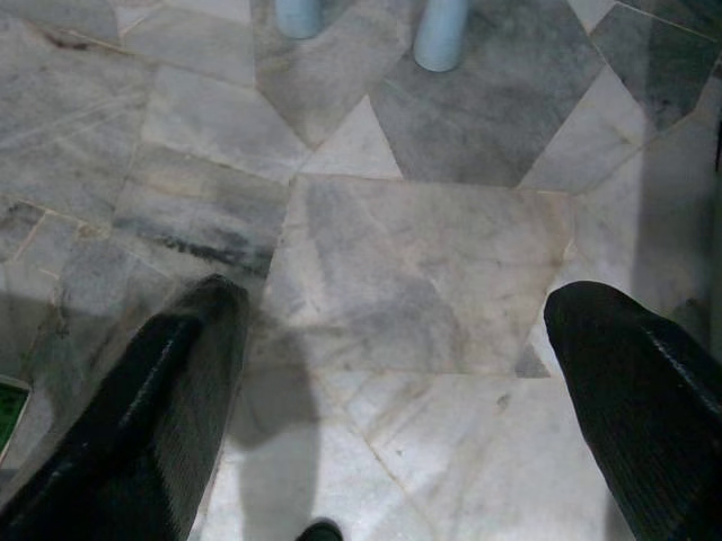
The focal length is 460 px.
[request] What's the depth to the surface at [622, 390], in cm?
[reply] The depth is 7.5cm.
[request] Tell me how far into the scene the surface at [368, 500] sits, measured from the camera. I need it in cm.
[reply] Around 65.4cm.
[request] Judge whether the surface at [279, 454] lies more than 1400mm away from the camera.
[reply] no
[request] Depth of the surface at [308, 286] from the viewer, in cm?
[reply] 73.0cm, roughly.
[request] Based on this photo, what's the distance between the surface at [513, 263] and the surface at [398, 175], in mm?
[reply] 243mm or so.
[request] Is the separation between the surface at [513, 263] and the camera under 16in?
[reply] no
